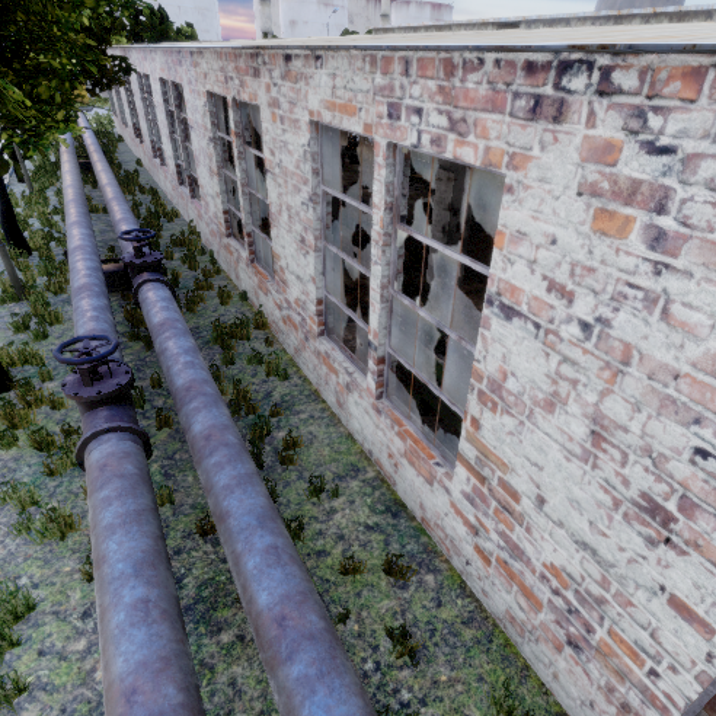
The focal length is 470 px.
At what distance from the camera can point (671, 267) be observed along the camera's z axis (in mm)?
2405

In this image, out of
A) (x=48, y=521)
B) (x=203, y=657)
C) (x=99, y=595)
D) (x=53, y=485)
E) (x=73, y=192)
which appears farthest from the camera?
(x=73, y=192)

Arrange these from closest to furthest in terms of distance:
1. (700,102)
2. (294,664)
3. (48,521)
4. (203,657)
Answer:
(700,102) < (294,664) < (203,657) < (48,521)

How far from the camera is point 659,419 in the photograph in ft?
8.64

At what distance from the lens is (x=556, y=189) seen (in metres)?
2.98

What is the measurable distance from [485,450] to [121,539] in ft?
10.9

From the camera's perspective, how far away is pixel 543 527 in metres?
3.77

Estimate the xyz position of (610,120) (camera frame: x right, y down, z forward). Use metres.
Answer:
(1.43, -1.34, 2.56)

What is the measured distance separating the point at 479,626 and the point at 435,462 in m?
1.77

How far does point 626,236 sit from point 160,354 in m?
6.40

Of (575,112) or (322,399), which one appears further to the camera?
(322,399)

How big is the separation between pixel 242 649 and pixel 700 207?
5187 mm

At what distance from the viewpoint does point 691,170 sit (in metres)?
2.23

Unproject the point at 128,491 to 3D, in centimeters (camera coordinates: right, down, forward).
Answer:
(-221, 131, 470)

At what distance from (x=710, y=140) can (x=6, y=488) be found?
8.07m

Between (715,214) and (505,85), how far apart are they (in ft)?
5.60

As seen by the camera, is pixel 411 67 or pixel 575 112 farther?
pixel 411 67

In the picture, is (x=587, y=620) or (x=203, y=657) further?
(x=203, y=657)

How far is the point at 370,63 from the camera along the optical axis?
4618mm

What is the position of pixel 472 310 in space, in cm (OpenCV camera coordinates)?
(282, -114, 1121)

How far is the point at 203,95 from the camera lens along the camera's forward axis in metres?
10.8

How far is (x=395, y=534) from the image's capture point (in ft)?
18.8

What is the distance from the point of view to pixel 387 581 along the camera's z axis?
204 inches
